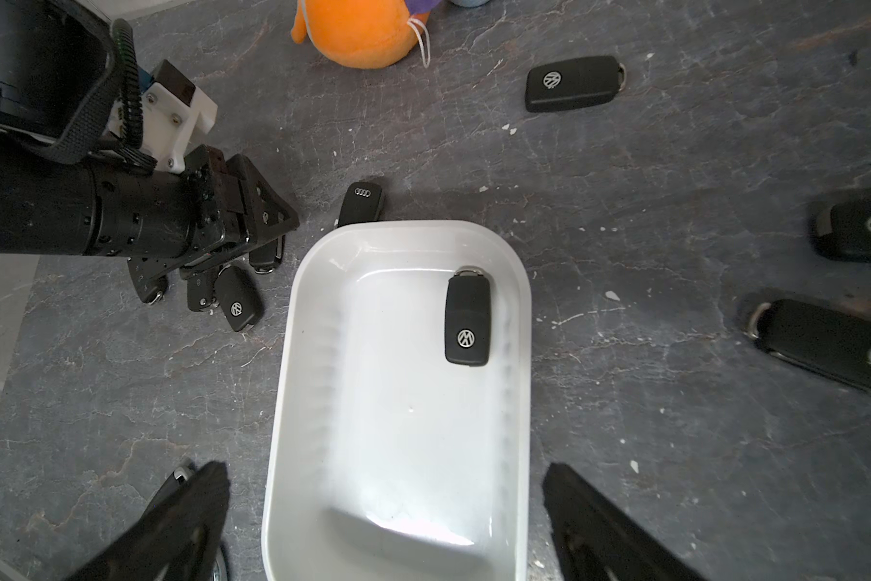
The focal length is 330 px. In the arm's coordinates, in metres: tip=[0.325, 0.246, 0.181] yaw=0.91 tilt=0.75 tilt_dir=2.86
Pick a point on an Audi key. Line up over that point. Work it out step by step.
Audi key: at (364, 204)
Going straight down, the gripper lands at: (461, 411)
Offset right in the picture ≈ -0.075 m
Offset up in the picture ≈ 0.161 m
Picture right, in the arm's axes = (cos(yaw), sin(yaw)) = (cos(0.91), sin(0.91)) = (0.614, 0.790)
Picture up, in the arm's axes = (-sin(yaw), cos(yaw)) = (-0.790, 0.614)
Move = offset right × picture right + offset up × picture up = -0.075 × (0.614, 0.790) + 0.161 × (-0.790, 0.614) = (-0.173, 0.040) m
New position = tip + move = (0.325, 0.246) + (-0.173, 0.040) = (0.152, 0.286) m
Distance to move = √((-0.173)² + 0.040²) = 0.178 m
Lined up to begin with (within 0.02 m)? 0.178 ≥ 0.02, so no
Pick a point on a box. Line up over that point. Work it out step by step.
Box: at (294, 322)
Going straight down, the gripper lands at: (461, 411)
Offset right in the picture ≈ -0.110 m
Offset up in the picture ≈ 0.059 m
Picture right, in the arm's axes = (cos(yaw), sin(yaw)) = (cos(0.91), sin(0.91)) = (0.614, 0.790)
Picture up, in the arm's axes = (-sin(yaw), cos(yaw)) = (-0.790, 0.614)
Move = offset right × picture right + offset up × picture up = -0.110 × (0.614, 0.790) + 0.059 × (-0.790, 0.614) = (-0.114, -0.051) m
New position = tip + move = (0.325, 0.246) + (-0.114, -0.051) = (0.211, 0.195) m
Distance to move = √((-0.114)² + (-0.051)²) = 0.125 m
Lined up to begin with (within 0.02 m)? 0.125 ≥ 0.02, so no
